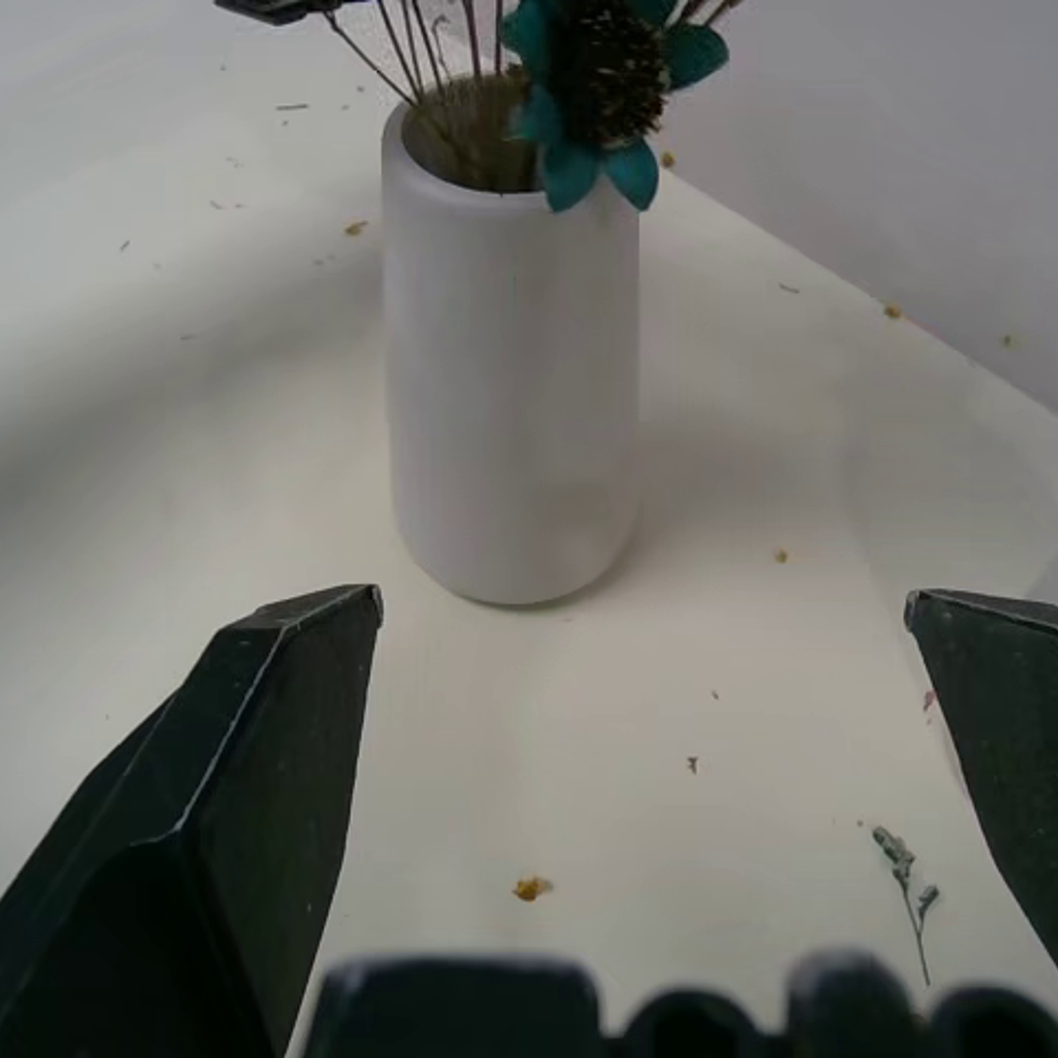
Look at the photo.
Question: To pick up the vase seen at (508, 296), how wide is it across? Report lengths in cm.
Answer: 6.3 cm.

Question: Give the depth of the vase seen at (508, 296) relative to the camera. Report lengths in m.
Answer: 0.190 m.

